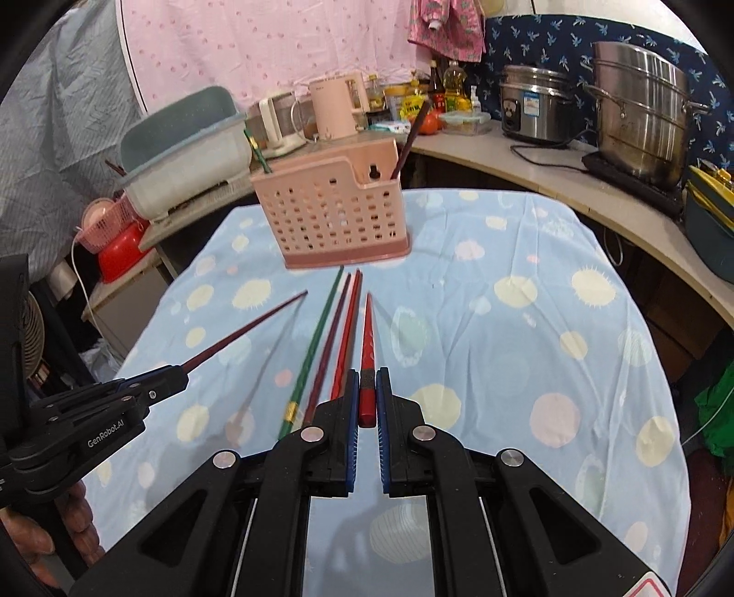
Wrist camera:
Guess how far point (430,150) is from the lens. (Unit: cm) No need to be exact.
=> 66 centimeters.
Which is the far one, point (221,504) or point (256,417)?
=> Point (256,417).
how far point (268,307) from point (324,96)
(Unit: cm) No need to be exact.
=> 78 centimeters.
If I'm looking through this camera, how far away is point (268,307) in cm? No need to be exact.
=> 35 centimeters.
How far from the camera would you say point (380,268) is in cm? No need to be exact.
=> 36 centimeters.
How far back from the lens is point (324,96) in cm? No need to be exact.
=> 72 centimeters.
